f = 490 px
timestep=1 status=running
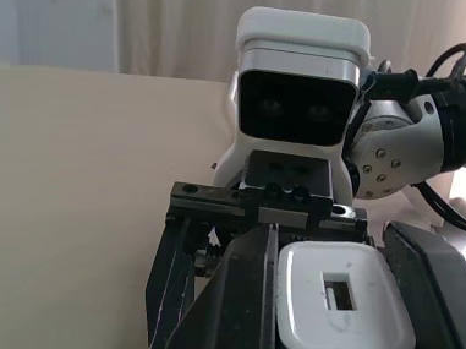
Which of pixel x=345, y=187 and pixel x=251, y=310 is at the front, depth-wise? Pixel x=251, y=310
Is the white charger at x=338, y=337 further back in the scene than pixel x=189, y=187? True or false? False
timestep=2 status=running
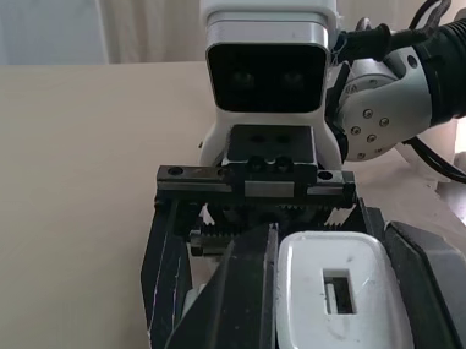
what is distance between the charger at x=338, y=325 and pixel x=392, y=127 Around 0.220m
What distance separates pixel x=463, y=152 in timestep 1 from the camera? Around 0.268m
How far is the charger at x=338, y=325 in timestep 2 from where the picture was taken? Around 0.074m
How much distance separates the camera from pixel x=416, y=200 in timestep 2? Around 0.298m
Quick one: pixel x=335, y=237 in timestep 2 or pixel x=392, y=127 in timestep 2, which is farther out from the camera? Pixel x=392, y=127 in timestep 2
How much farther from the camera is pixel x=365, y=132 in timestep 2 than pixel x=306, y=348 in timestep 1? 0.204m
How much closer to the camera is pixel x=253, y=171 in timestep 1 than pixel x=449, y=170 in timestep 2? 0.130m
